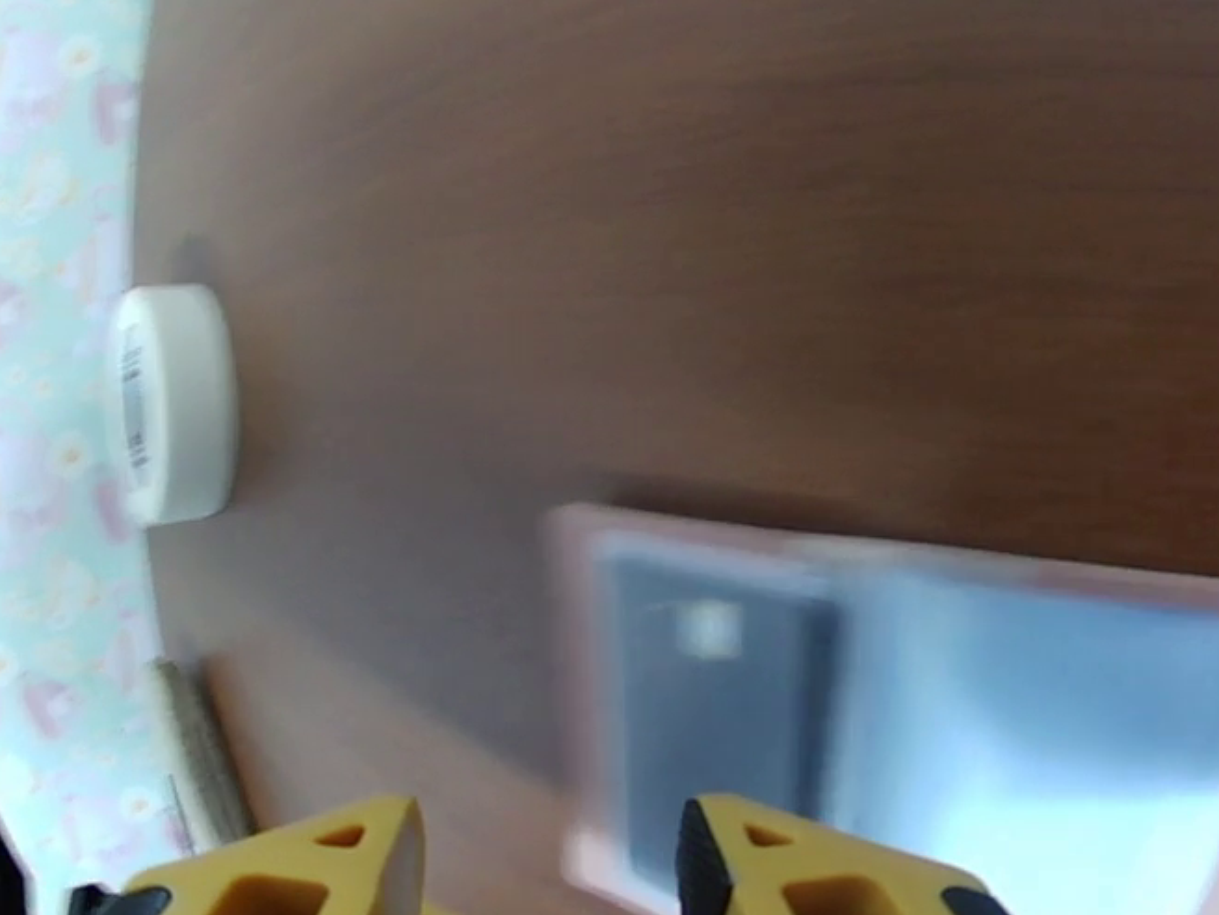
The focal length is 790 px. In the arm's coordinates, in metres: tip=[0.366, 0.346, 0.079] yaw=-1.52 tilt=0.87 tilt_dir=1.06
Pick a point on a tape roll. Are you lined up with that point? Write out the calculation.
Tape roll: pixel (171, 374)
Where the gripper would land, going straight down: (821, 677)
Offset right in the picture ≈ -0.282 m
Offset up in the picture ≈ 0.056 m
Picture right, in the arm's axes = (cos(yaw), sin(yaw)) = (cos(-1.52), sin(-1.52)) = (0.051, -0.999)
Picture up, in the arm's axes = (-sin(yaw), cos(yaw)) = (0.999, 0.051)
Move = offset right × picture right + offset up × picture up = -0.282 × (0.051, -0.999) + 0.056 × (0.999, 0.051) = (0.042, 0.285) m
New position = tip + move = (0.366, 0.346) + (0.042, 0.285) = (0.408, 0.631) m
Length of the move = √(0.042² + 0.285²) = 0.288 m
Lined up (within 0.02 m)? 0.288 ≥ 0.02, so no
